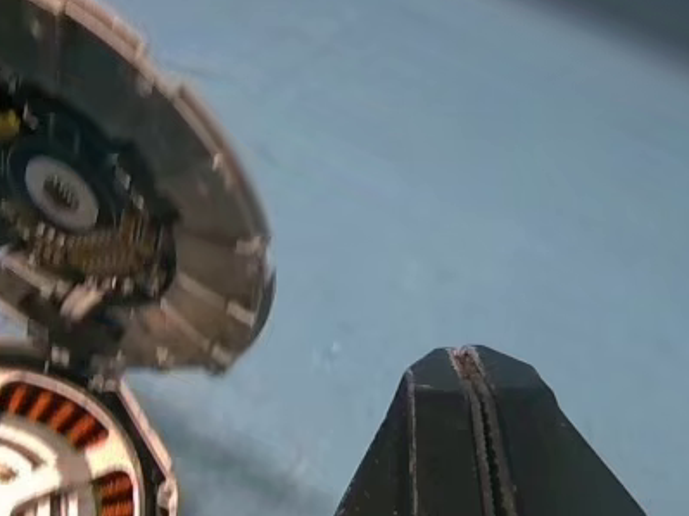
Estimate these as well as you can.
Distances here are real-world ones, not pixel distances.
What's the straight distance from the point at (373, 188) over to the point at (670, 451)? 15.9 cm
Is it the case that the point at (327, 92) is closer to the camera than the point at (399, 451)? (Y/N) N
Find the real distance, not the image one, between the point at (327, 92) and the point at (399, 451). 30.6 cm
